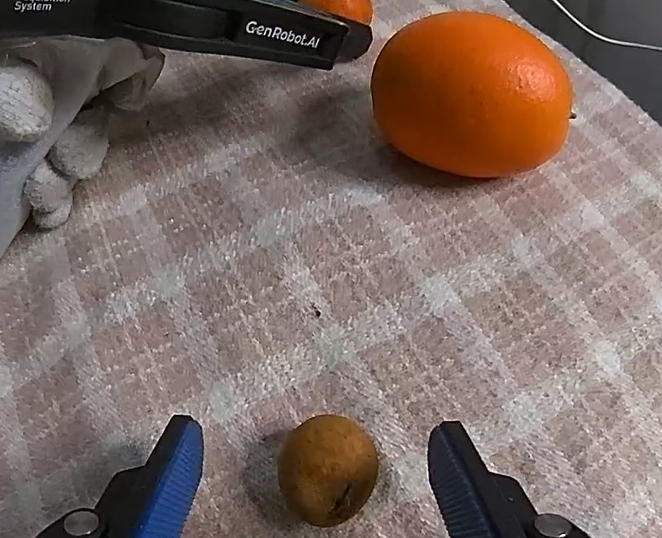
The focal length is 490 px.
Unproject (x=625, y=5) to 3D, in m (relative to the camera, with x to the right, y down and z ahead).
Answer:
(0.247, -0.225, 0.311)

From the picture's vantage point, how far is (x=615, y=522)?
118 millimetres

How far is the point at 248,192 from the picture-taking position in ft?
0.612

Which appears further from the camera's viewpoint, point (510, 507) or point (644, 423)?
point (644, 423)

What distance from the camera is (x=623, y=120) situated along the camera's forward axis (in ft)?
0.668

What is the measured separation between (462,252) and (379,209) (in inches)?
1.36

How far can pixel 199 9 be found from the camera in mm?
121

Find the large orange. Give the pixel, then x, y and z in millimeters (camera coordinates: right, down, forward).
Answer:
[471,94], at (46, -58, 149)

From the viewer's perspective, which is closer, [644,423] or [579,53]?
[644,423]

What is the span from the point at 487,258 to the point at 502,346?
3.3 centimetres

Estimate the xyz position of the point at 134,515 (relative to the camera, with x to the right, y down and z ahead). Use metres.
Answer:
(-0.033, 0.041, 0.070)

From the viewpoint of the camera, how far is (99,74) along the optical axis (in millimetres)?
149

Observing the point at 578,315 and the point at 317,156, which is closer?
the point at 578,315

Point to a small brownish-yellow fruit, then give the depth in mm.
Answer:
(328, 471), 114 mm

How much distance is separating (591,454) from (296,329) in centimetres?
10.5

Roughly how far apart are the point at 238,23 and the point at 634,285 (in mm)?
164

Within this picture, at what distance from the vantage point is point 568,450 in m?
0.132

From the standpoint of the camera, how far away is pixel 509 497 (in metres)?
0.083

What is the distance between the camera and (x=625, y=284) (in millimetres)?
159
